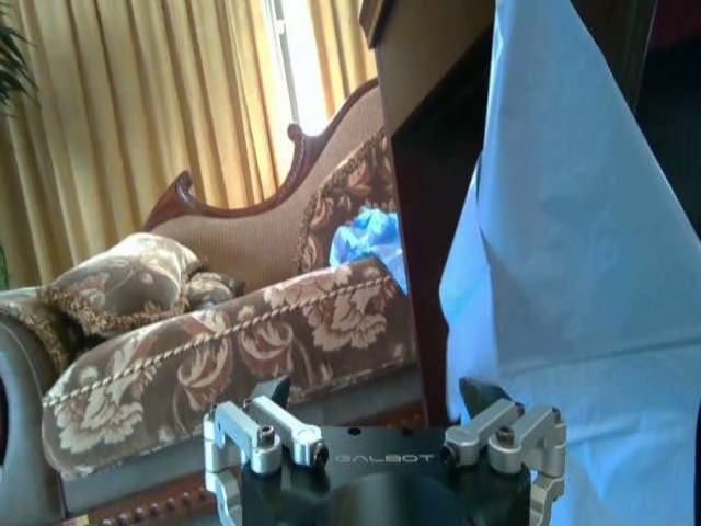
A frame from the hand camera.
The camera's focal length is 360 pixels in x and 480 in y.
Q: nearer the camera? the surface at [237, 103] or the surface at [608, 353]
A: surface at [608, 353]
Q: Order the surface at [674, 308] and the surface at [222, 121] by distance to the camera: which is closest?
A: surface at [674, 308]
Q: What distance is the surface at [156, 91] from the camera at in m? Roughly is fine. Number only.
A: 2.3
